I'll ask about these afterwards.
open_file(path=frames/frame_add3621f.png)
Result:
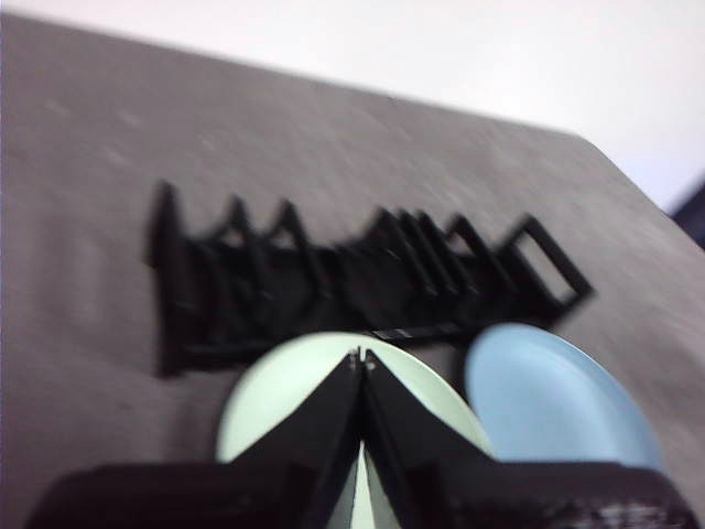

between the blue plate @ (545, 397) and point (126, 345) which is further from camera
the blue plate @ (545, 397)
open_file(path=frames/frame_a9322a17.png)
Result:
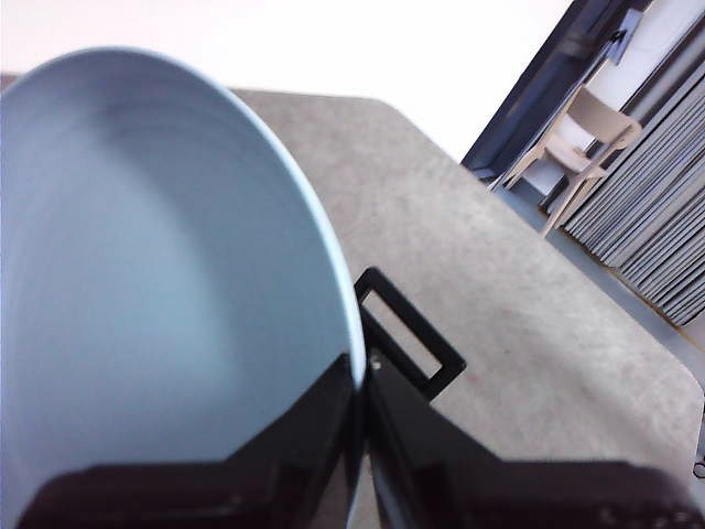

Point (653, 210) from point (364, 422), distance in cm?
335.7 cm
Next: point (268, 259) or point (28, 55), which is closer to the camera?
point (268, 259)
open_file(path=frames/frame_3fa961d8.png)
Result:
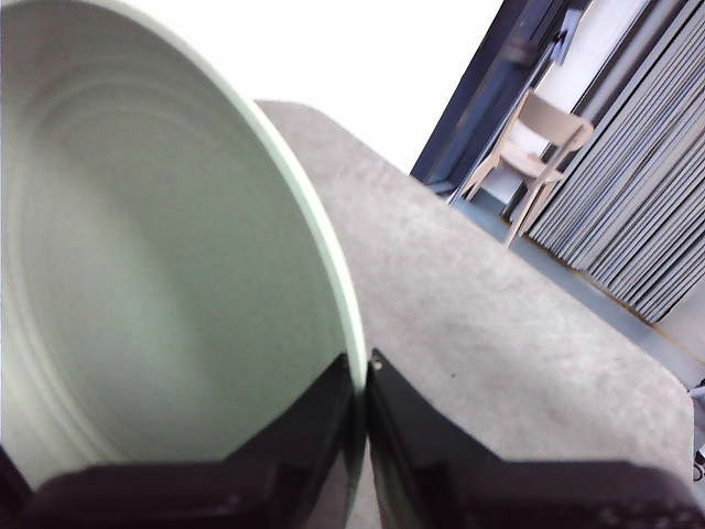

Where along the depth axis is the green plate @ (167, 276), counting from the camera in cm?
16.5 cm
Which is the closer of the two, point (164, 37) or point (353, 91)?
point (164, 37)
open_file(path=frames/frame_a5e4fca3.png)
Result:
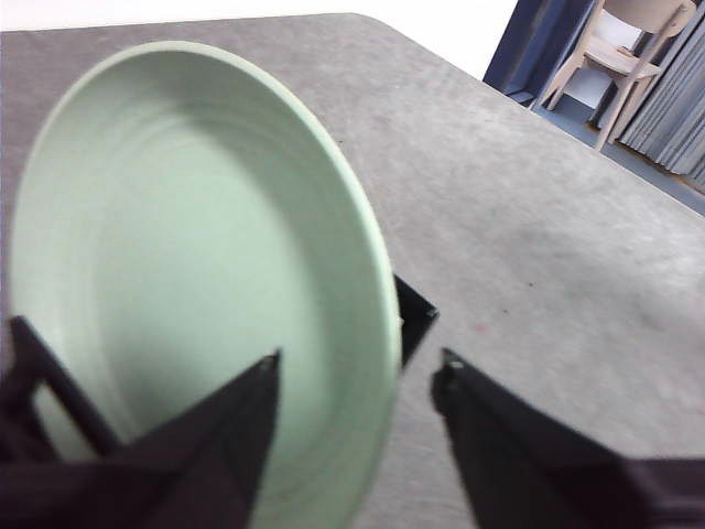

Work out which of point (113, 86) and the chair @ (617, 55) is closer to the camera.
point (113, 86)
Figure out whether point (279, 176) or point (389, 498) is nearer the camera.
point (279, 176)
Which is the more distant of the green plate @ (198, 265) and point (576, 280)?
point (576, 280)
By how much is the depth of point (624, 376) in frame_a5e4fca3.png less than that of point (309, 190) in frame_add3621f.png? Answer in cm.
17.3 cm
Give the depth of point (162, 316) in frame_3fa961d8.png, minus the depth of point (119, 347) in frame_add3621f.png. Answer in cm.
-17.6 cm
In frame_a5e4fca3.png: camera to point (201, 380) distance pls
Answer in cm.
22.6 cm
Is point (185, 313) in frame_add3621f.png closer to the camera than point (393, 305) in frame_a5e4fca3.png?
no
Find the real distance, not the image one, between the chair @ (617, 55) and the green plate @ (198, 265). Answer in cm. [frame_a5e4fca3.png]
299.4 cm
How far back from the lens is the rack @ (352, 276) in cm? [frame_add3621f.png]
46.7 cm
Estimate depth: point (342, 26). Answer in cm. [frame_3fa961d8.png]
90.2 cm
